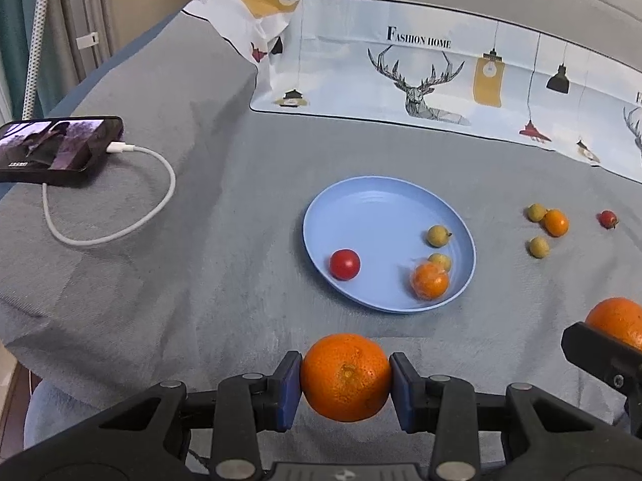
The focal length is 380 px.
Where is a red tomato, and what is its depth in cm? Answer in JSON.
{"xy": [344, 264], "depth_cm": 38.1}
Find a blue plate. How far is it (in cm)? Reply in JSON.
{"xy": [353, 205], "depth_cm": 45.5}
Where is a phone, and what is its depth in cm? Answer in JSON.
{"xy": [47, 150], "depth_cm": 21.9}
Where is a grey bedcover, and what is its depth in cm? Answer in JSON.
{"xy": [198, 195], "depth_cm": 37.6}
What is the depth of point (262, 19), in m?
0.527
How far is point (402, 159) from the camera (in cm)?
54.5
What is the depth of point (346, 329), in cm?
35.9
